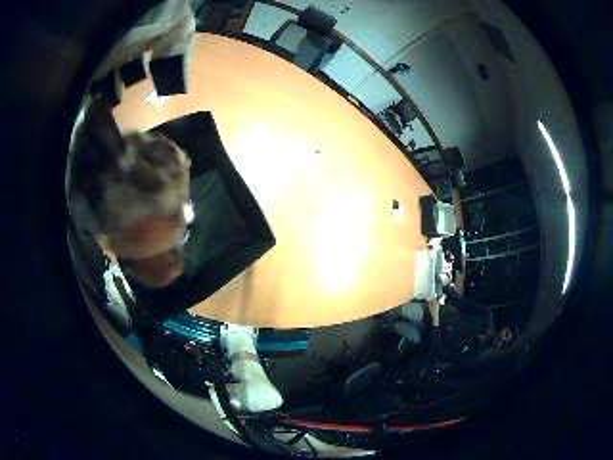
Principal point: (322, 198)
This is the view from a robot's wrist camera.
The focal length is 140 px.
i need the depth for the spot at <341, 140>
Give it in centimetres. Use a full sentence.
From the lens, the spot at <341, 140> is about 80.9 centimetres away.
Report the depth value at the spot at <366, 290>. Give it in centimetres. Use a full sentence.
Relative to the camera, the spot at <366, 290> sits at a depth of 65.5 centimetres.
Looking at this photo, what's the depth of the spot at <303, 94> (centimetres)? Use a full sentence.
The camera is separated from the spot at <303, 94> by 72.9 centimetres.
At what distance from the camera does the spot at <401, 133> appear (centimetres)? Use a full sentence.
The z-distance from the camera to the spot at <401, 133> is 224.8 centimetres.
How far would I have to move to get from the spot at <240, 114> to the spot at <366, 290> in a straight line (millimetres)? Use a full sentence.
The spot at <240, 114> and the spot at <366, 290> are 1041 millimetres apart.
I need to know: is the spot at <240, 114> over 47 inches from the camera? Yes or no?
No
